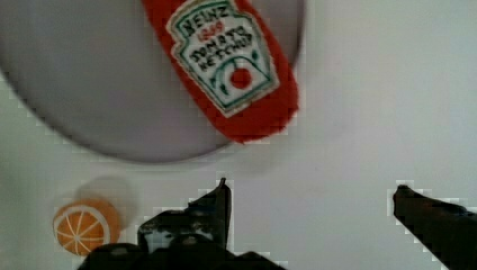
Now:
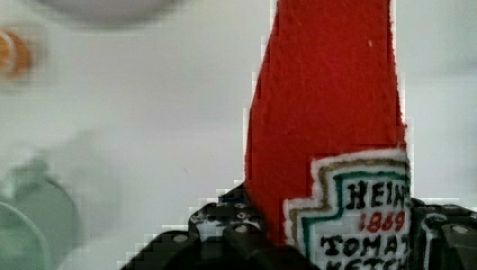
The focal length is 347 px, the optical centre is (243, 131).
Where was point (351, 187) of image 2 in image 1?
moved
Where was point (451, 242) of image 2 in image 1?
on the gripper
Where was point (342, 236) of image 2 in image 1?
moved
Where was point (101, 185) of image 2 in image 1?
out of view
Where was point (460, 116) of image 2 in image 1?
out of view
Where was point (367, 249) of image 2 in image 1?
moved
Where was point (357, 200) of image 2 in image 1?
moved
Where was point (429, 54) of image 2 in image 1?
out of view
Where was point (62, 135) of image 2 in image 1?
out of view
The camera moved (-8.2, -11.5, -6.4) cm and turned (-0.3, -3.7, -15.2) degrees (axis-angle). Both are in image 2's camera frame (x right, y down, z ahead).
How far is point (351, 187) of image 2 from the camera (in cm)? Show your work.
In image 1: it moved, so can't triangulate
Estimated depth ~ 12.1 cm
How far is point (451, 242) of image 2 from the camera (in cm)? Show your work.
In image 1: it moves with the camera, so can't triangulate
Estimated depth ~ 10.3 cm
